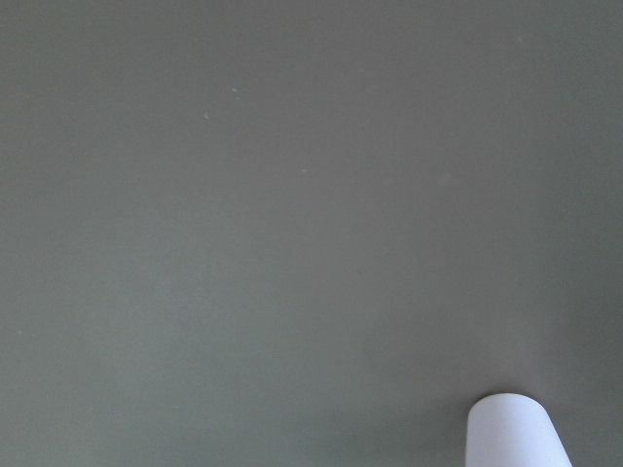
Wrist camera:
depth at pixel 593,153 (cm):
23.4
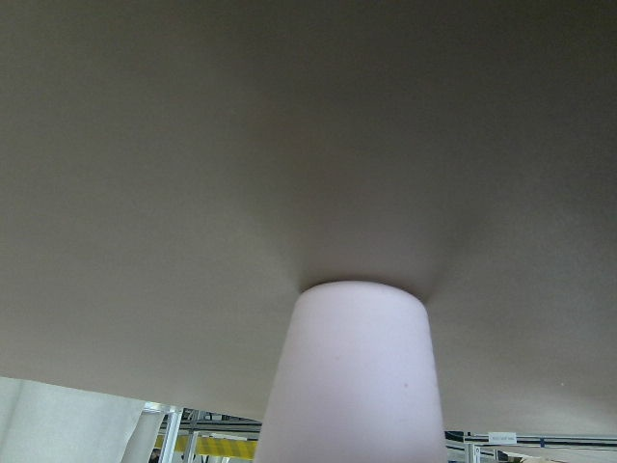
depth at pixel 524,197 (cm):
11.9
